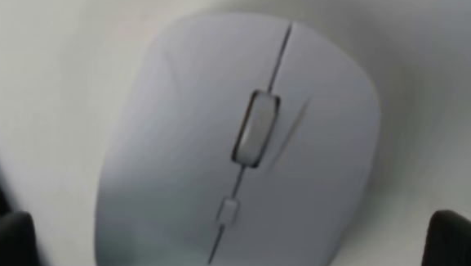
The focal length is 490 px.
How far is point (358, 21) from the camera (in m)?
0.12
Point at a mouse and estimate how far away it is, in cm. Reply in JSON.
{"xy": [236, 171], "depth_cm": 11.0}
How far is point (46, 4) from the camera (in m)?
0.12
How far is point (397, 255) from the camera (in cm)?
15.2
